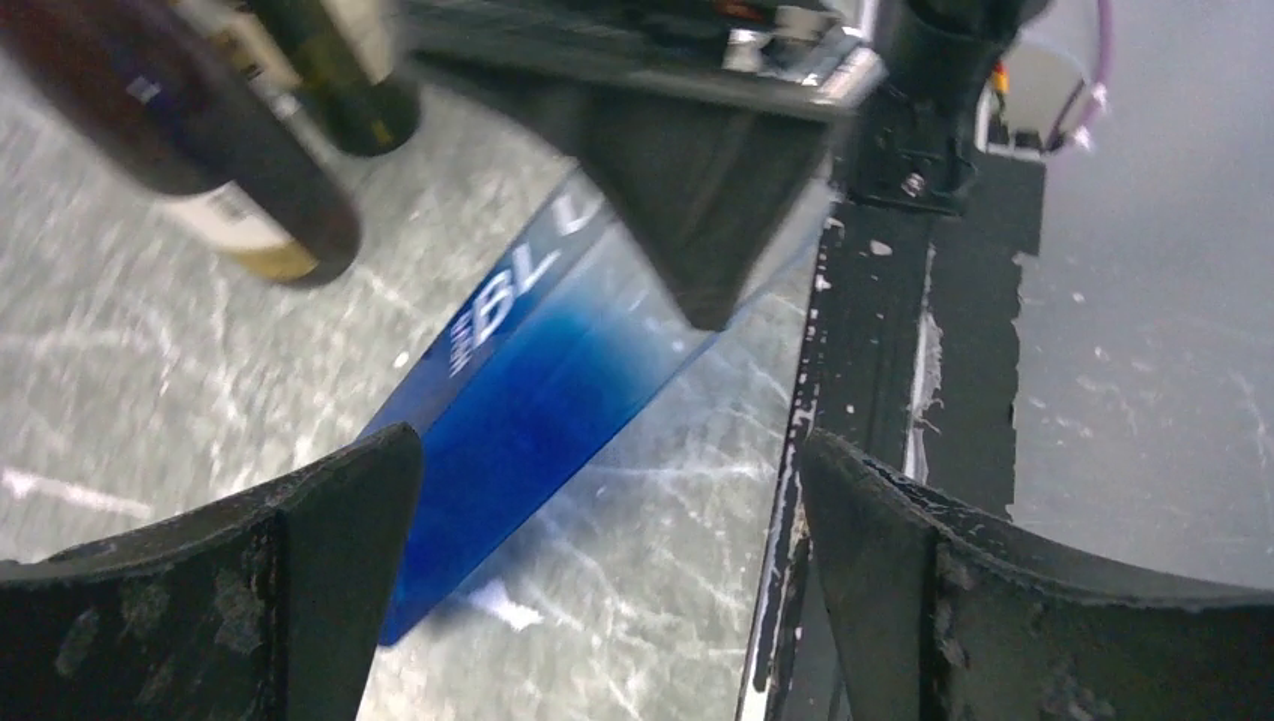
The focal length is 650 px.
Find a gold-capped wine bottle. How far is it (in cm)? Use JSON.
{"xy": [134, 78], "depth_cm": 25.3}
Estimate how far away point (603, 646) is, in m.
0.32
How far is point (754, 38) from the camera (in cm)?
14.7
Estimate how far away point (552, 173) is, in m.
0.41
